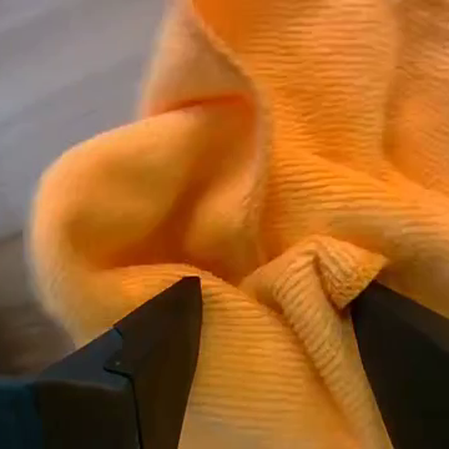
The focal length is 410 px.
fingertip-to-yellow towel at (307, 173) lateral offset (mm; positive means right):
6
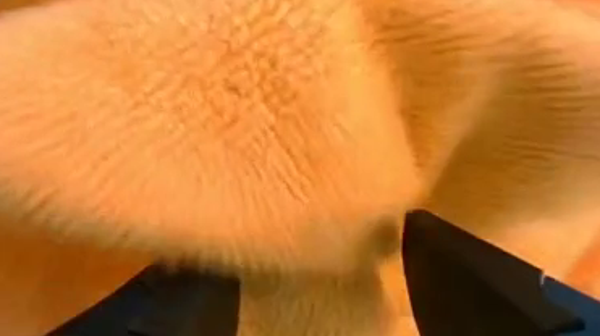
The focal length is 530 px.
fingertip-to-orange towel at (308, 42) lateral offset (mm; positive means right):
-5
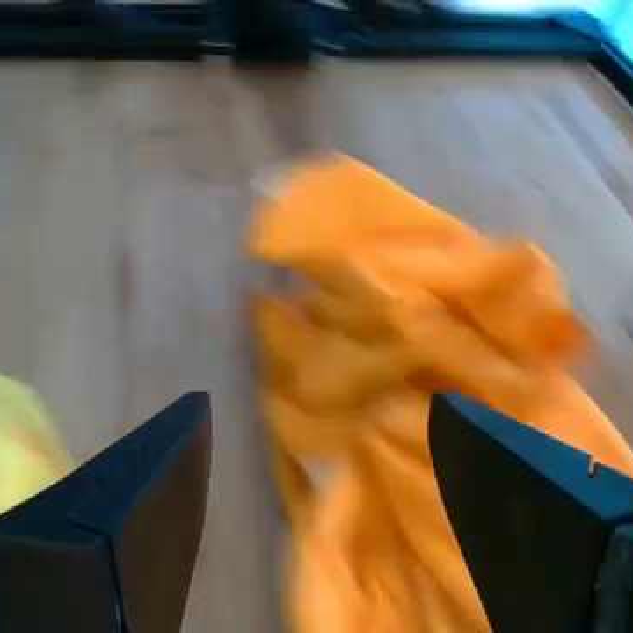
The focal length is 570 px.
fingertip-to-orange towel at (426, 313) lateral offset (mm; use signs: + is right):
63
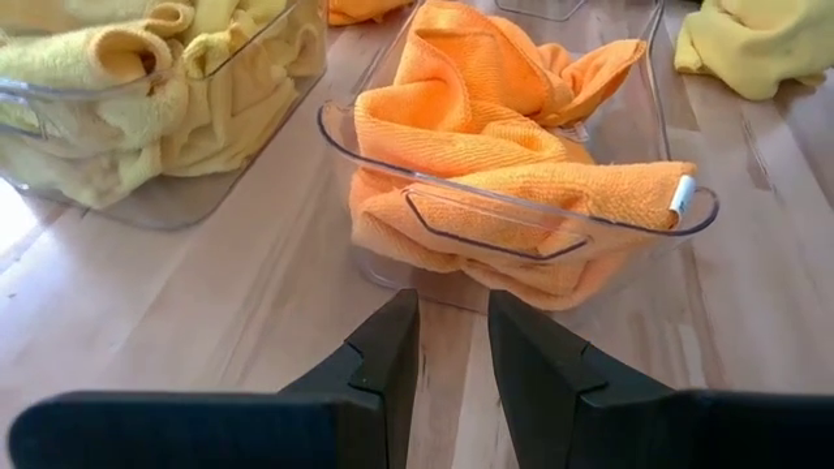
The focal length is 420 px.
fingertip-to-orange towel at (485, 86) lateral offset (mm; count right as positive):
26
